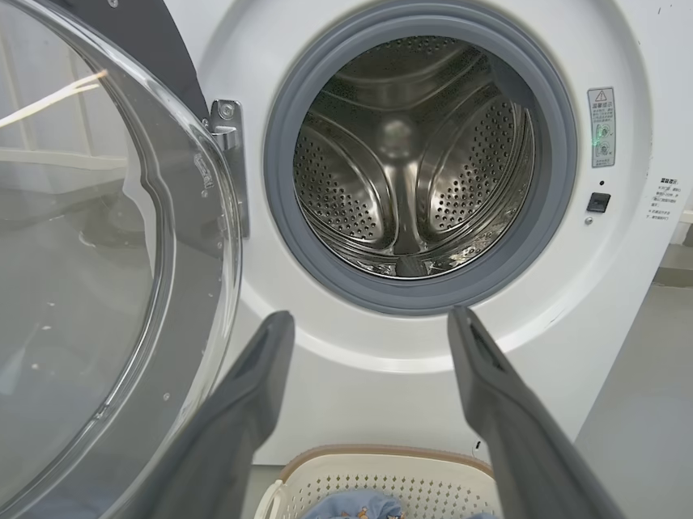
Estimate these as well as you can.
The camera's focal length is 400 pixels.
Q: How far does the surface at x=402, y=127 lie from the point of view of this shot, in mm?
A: 648 mm
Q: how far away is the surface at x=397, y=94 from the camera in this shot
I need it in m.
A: 0.599 m
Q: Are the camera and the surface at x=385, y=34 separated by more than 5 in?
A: yes
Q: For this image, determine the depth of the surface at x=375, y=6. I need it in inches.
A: 12.6 in
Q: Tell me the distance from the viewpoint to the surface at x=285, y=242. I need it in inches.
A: 16.6 in
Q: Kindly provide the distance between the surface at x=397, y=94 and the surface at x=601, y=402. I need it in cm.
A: 66.7 cm
